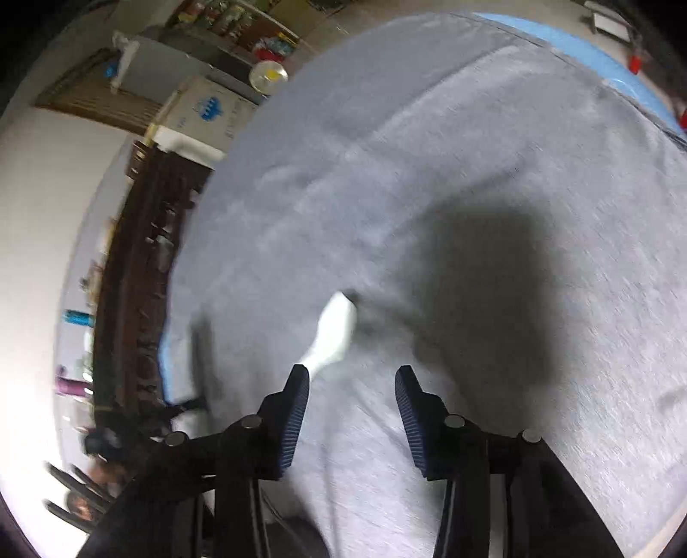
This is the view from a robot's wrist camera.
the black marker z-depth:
black marker not found
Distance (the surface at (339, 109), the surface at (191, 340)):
42.6 centimeters
